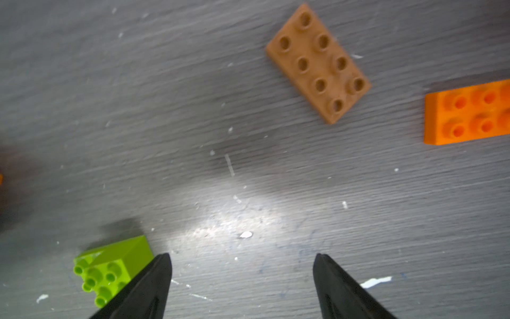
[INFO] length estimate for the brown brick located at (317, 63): 61 mm
